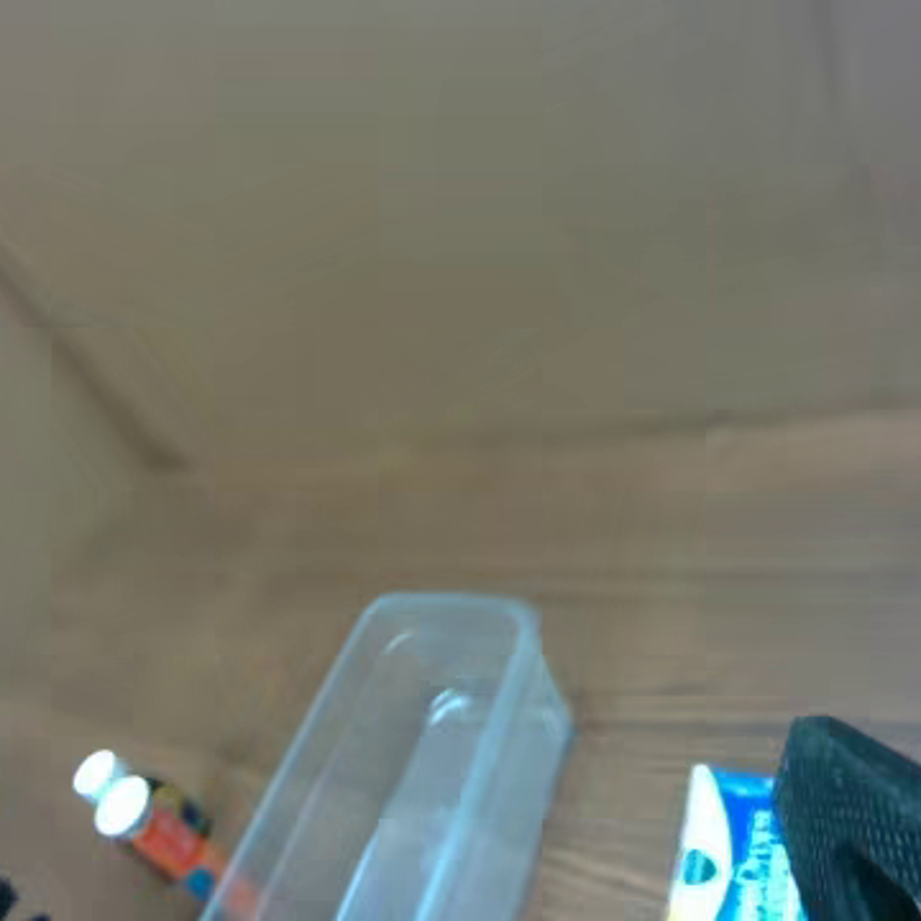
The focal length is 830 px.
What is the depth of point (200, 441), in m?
1.077
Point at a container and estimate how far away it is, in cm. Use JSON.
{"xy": [392, 832], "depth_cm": 54.8}
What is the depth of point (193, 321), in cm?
91.0
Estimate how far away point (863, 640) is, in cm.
48.4
